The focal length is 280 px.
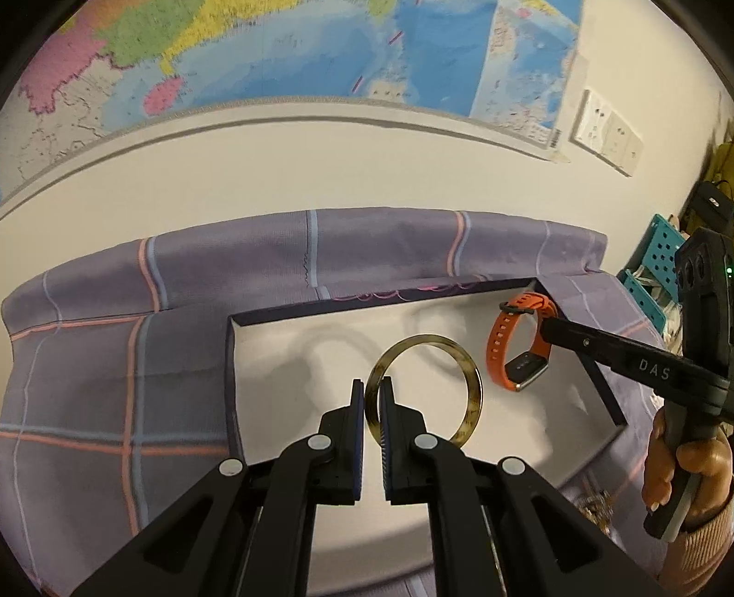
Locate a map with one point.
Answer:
(276, 49)

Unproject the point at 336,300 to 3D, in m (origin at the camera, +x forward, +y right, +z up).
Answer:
(0.209, -0.023, -0.001)

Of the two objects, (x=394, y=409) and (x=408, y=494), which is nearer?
(x=408, y=494)

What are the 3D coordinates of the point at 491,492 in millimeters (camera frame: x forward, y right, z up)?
(61, 35, -54)

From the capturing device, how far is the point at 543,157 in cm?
28.5

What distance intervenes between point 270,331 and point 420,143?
0.728ft

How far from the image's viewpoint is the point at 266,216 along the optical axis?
251 millimetres

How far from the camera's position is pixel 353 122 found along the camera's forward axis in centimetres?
21.6

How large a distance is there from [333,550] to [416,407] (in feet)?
0.372

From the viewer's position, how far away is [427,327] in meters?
0.238

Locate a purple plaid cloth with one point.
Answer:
(114, 368)

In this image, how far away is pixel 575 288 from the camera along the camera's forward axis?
1.045 ft

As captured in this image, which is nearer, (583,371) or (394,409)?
(394,409)

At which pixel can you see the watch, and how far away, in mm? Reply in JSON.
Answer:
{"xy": [500, 350], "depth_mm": 157}

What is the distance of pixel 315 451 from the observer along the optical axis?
2.87 inches

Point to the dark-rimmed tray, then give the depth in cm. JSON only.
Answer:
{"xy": [285, 317], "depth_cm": 20.3}

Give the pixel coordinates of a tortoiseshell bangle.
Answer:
[470, 391]

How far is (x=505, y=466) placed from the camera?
6.1 centimetres

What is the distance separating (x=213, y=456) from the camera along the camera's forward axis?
0.460 feet

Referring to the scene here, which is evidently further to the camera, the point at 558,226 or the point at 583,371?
the point at 558,226

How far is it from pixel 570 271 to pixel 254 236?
51.6 cm

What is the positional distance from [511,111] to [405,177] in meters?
0.150
